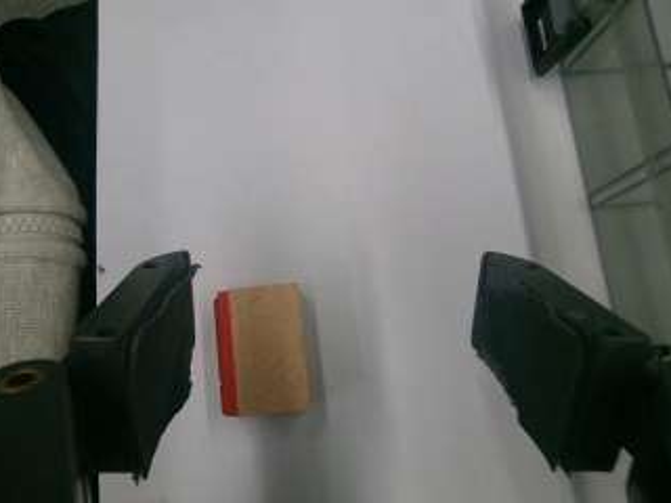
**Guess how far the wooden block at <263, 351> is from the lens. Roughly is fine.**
0.12 m

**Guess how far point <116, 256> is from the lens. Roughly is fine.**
0.15 m

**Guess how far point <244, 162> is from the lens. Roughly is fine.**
0.15 m

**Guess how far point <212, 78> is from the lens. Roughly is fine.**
0.16 m

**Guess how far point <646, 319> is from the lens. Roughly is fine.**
0.13 m

